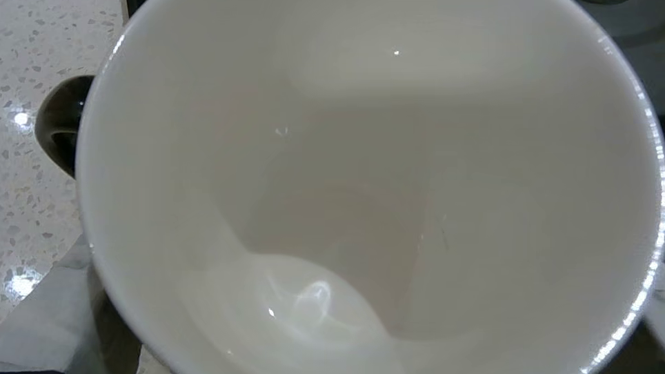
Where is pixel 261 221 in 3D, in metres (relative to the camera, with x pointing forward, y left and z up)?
(0.136, 0.022, -0.011)

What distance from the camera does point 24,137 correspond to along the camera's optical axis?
19.5 cm

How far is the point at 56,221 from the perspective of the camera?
0.583 feet

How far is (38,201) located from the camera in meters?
0.182

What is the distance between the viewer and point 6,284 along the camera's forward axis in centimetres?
16.6

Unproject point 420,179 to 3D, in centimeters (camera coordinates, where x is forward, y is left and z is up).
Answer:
(13.1, -2.5, 0.2)

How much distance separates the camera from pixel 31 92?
20.5 centimetres

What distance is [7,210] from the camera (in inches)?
7.06

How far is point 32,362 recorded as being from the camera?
0.073m

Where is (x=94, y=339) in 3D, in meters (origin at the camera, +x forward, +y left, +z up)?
(0.081, 0.045, -0.029)

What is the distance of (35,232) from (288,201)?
0.378ft

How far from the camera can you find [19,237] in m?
0.175

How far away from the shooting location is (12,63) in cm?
21.2
